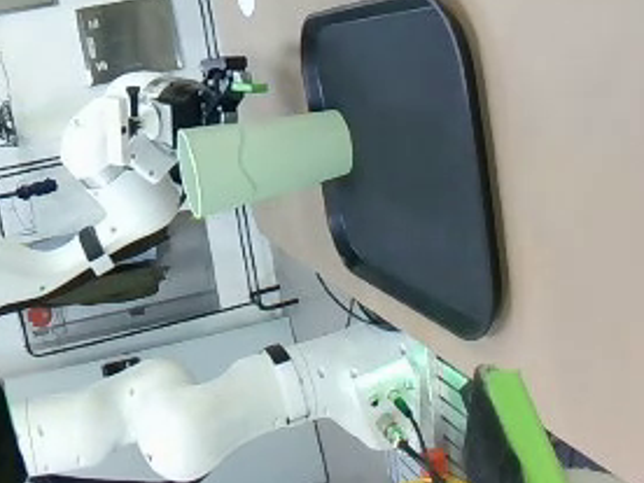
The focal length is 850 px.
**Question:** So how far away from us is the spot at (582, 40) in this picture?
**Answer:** 17.3 inches

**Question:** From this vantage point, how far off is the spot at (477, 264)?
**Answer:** 24.0 inches

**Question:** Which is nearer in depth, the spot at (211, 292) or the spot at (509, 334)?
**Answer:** the spot at (509, 334)

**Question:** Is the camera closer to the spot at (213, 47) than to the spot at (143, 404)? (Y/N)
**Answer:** N

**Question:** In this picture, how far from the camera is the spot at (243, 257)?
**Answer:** 182.0 inches

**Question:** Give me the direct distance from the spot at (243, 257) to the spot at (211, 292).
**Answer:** 10.3 inches

